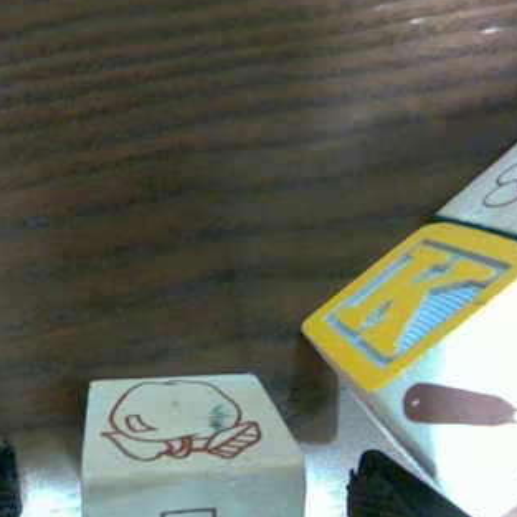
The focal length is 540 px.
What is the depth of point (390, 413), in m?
0.07
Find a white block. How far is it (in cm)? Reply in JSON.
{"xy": [194, 476], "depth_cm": 7.1}
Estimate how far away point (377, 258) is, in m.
0.10
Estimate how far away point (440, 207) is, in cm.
9.7
